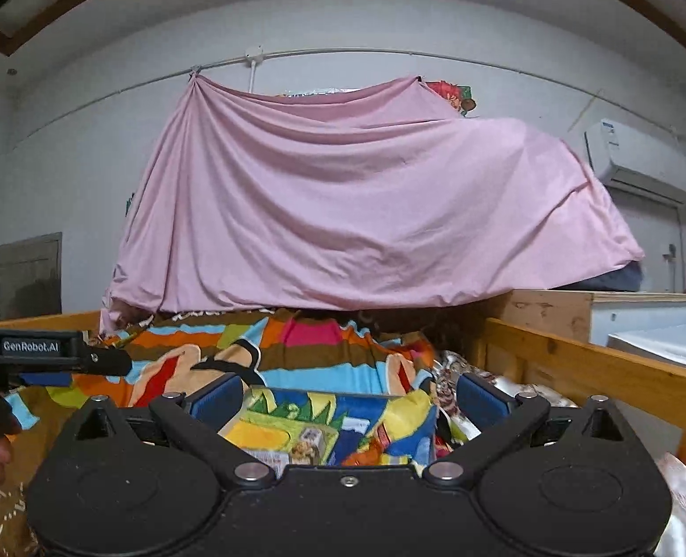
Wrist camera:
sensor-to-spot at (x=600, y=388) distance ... 309 millimeters.
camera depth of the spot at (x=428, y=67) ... 1172 millimeters.
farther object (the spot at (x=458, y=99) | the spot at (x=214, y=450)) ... The spot at (x=458, y=99).
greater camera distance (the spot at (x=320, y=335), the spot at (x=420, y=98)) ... The spot at (x=420, y=98).
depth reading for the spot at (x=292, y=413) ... 568 millimeters.
